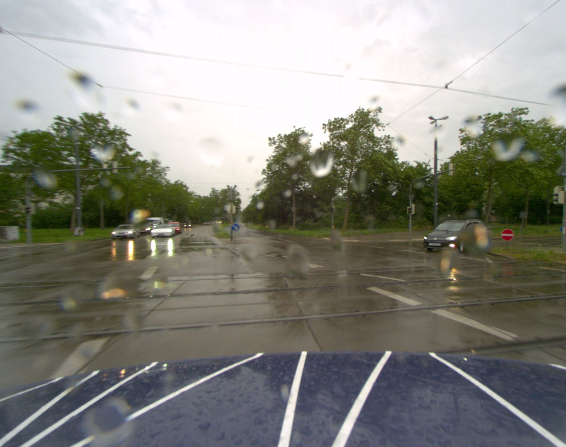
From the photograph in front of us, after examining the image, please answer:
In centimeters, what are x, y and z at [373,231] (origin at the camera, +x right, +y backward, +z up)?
(1097, -2888, -97)

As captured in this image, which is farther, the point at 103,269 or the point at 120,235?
the point at 120,235

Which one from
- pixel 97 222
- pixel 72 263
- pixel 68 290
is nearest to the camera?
pixel 68 290

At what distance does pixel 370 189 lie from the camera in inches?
1286

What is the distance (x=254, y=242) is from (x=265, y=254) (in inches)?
262

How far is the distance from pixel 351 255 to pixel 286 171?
85.7 feet

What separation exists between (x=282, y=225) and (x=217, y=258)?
35515 millimetres

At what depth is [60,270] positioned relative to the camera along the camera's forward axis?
9218 mm

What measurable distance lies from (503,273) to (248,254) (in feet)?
41.9

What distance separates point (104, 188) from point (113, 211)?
32.1m

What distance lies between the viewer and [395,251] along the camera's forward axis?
13852 millimetres

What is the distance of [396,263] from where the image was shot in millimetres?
9584

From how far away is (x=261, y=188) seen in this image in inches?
1977

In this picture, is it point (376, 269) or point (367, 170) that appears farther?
point (367, 170)

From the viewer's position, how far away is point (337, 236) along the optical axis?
80.3 ft

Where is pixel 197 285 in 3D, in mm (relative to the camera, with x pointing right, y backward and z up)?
(-2216, -6815, -1648)

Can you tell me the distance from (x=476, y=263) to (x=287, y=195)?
35.8 m

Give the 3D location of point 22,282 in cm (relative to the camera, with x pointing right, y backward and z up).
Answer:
(-723, -768, -165)

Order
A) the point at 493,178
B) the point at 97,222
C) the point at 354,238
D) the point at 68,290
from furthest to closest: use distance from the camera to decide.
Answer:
the point at 97,222 → the point at 493,178 → the point at 354,238 → the point at 68,290

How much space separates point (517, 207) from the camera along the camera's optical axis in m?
39.6

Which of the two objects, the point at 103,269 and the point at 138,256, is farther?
the point at 138,256

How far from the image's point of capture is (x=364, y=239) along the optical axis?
22.7 meters

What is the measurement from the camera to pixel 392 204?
3529 cm
